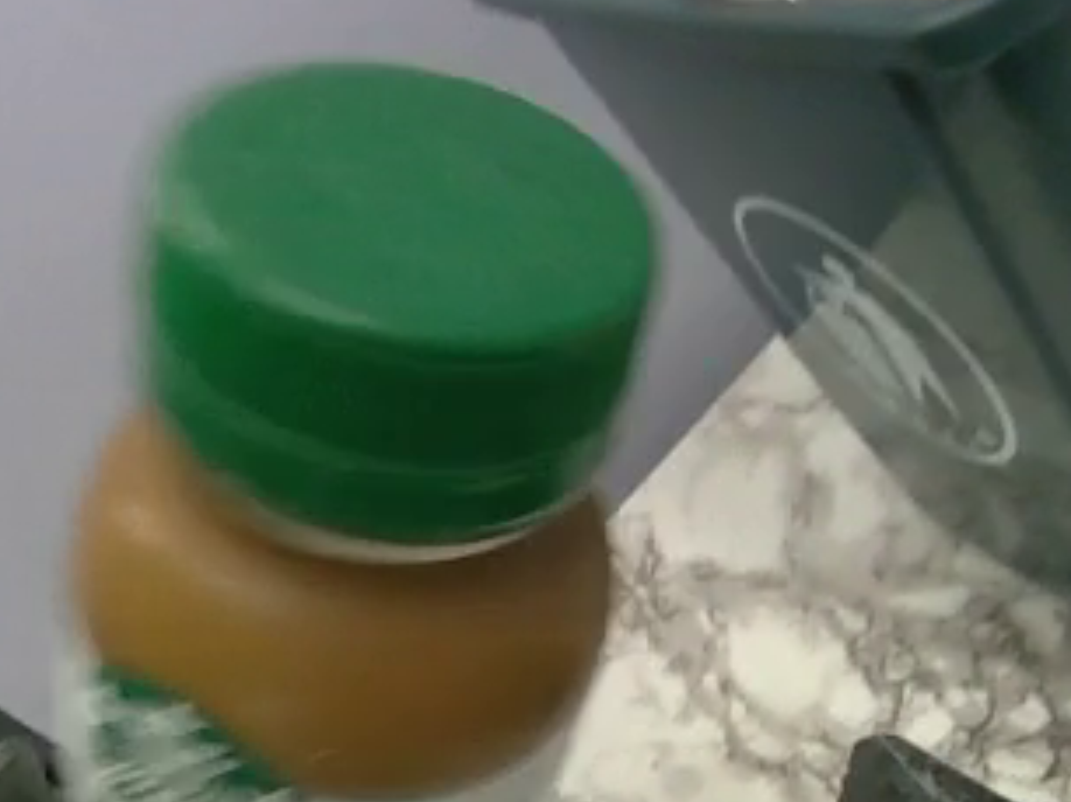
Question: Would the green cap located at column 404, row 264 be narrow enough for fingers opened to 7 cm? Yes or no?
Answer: yes

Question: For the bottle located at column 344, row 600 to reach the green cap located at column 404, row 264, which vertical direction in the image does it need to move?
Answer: up

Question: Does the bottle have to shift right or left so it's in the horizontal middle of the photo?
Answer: right

